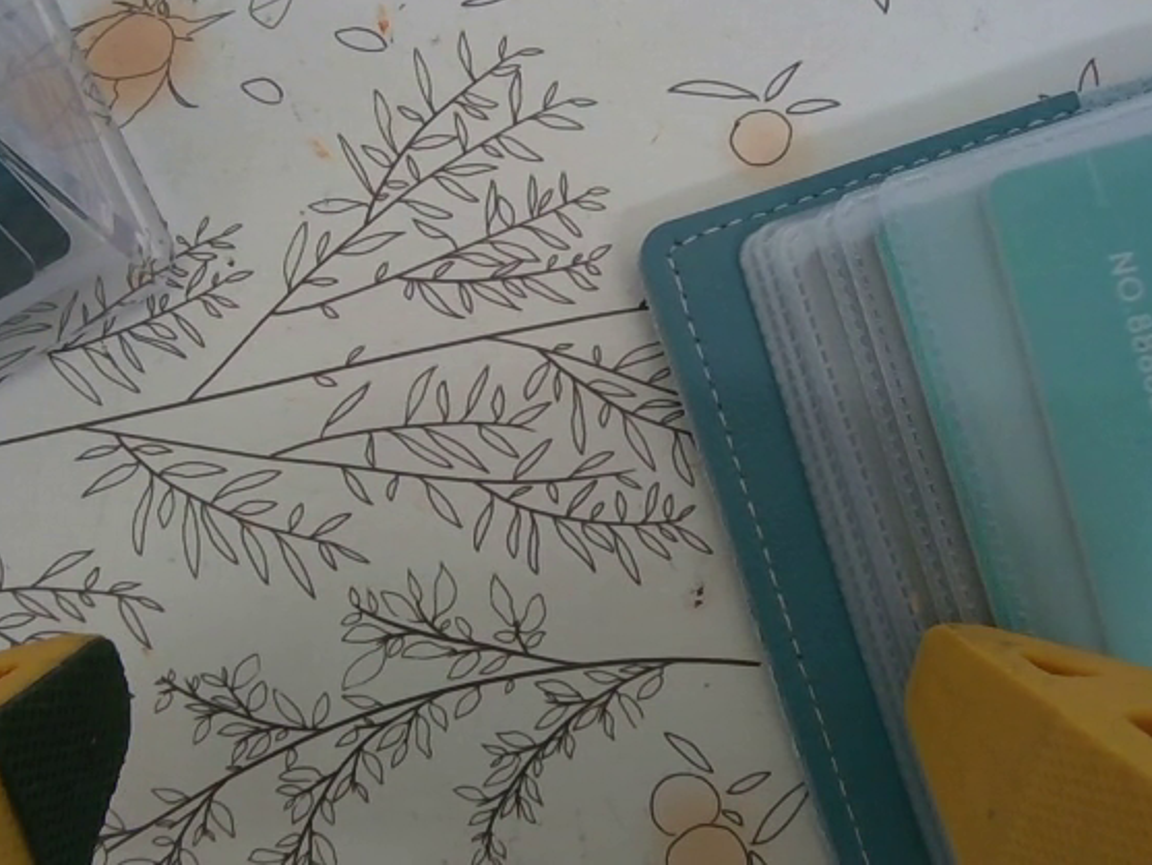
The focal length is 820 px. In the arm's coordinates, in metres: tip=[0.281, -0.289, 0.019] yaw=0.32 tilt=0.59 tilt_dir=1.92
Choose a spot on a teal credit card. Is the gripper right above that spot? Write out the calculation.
Teal credit card: at (1078, 222)
Spot straight below the gripper: (517, 651)
Error right in the image ≈ 0.067 m
Error up in the image ≈ 0.050 m
Image right, in the arm's axes = (cos(yaw), sin(yaw)) = (cos(0.32), sin(0.32)) = (0.949, 0.315)
Image up, in the arm's axes = (-sin(yaw), cos(yaw)) = (-0.315, 0.949)
Move = error right × image right + error up × image up = 0.067 × (0.949, 0.315) + 0.050 × (-0.315, 0.949) = (0.048, 0.069) m
Target = tip + move = (0.281, -0.289) + (0.048, 0.069) = (0.329, -0.220) m
Length of the move = √(0.048² + 0.069²) = 0.084 m
Lined up (within 0.02 m)? 0.084 ≥ 0.02, so no
